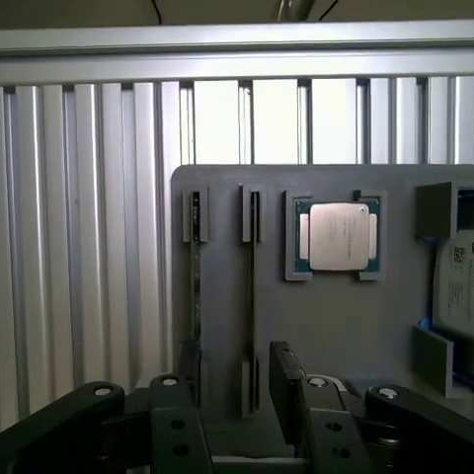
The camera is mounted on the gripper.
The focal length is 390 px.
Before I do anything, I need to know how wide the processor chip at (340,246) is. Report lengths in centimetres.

3.8

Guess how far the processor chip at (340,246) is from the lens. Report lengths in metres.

0.243

